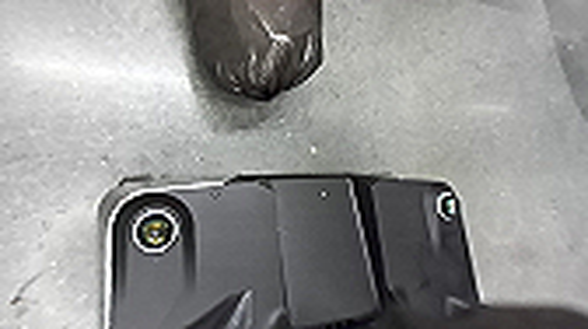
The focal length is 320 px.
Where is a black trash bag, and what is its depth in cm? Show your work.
Location: (257, 43)
Edges: (197, 50), (320, 50)
Size in the image = 320 - 197 = 123 px
Real size ≈ 25.6 cm
Depth = focal length · real size / size in the image = 320 · 25.6 / 123 = 66.6 cm
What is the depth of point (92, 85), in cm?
66.9
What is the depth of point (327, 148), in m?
0.901
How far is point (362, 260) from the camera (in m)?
0.589
